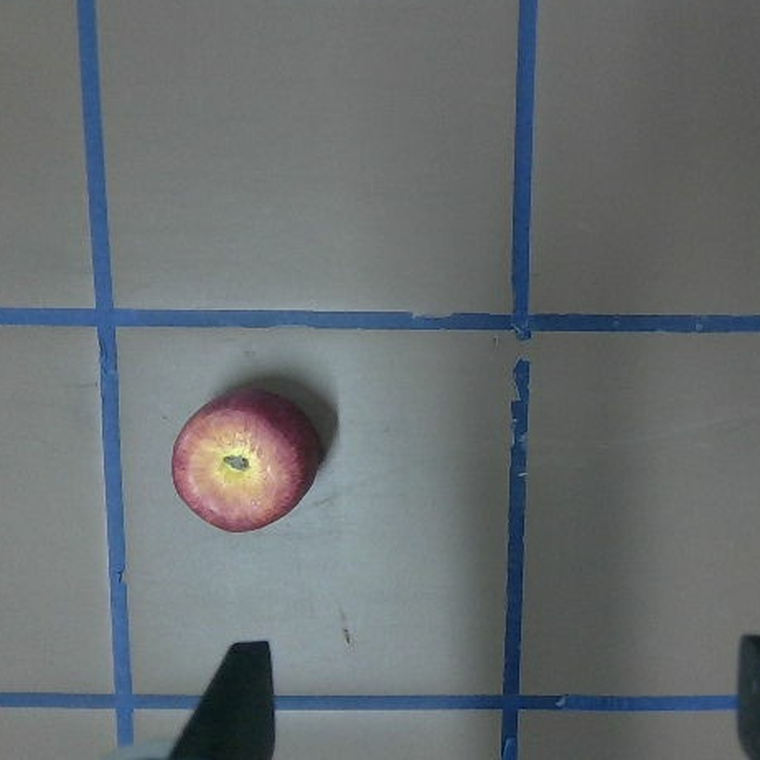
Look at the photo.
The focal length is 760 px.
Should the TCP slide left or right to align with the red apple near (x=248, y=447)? Left.
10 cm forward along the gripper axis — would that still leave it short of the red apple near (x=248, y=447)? Yes.
